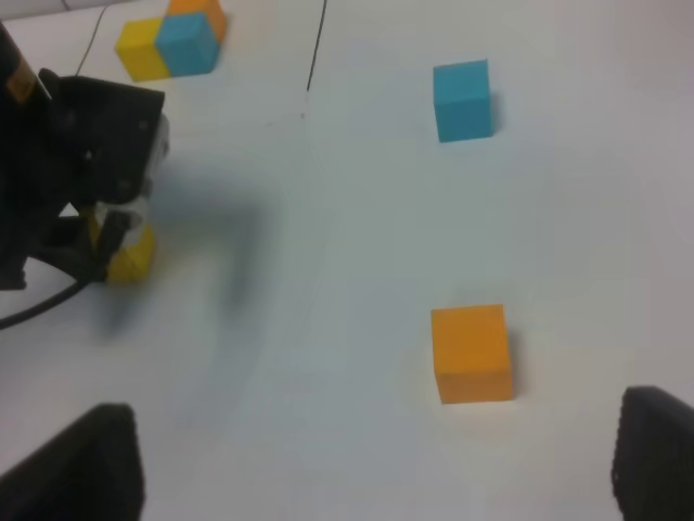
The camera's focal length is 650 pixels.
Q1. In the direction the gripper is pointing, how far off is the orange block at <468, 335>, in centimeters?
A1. around 21.7 cm

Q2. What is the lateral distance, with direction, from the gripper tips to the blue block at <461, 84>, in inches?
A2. right: 3.2 in

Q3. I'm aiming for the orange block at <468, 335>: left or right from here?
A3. right

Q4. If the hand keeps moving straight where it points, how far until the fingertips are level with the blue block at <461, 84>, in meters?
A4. around 0.390 m

